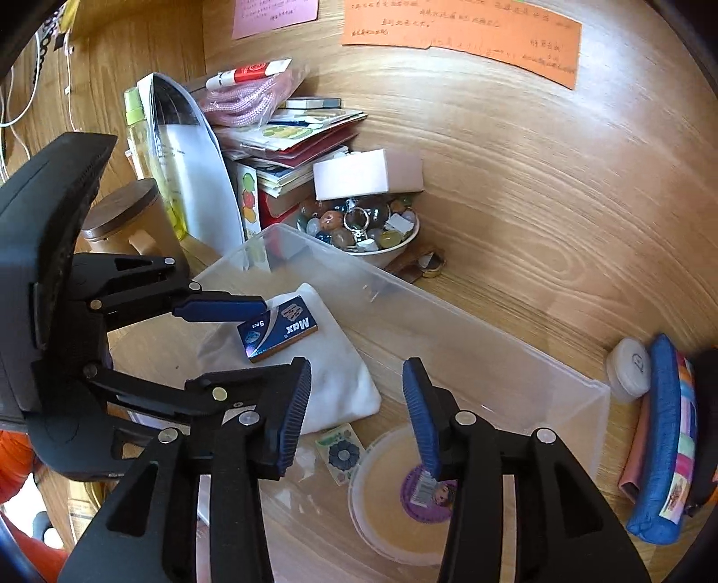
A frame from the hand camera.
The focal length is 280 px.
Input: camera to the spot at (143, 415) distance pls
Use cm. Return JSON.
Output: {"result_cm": 10.1}
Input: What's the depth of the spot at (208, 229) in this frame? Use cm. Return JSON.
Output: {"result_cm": 28.4}
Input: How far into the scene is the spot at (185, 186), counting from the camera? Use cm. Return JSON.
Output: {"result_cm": 26.6}
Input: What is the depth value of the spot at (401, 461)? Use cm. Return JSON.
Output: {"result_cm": 10.1}
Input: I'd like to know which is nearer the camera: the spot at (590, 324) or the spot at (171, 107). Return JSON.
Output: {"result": "spot at (171, 107)"}
